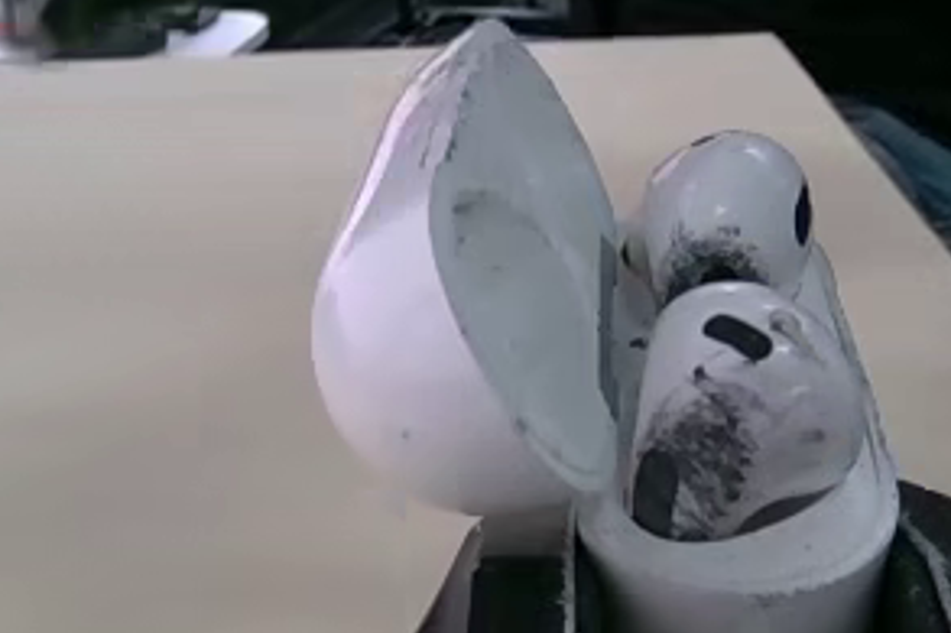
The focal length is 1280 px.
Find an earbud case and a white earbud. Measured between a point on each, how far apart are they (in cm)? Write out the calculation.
Earbud case: pixel (478, 322), depth ≈ 6.9 cm
White earbud: pixel (754, 404), depth ≈ 7.4 cm
Offset across the image ≈ 1.6 cm
Depth offset = 7.4 − 6.9 = 0.5 cm
Straight-line distance = √(offset across the image² + depth offset²) = √(1.6² + 0.5²) = 1.7 cm
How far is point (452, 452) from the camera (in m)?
0.070
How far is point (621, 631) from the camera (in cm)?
7.7
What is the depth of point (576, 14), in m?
1.020
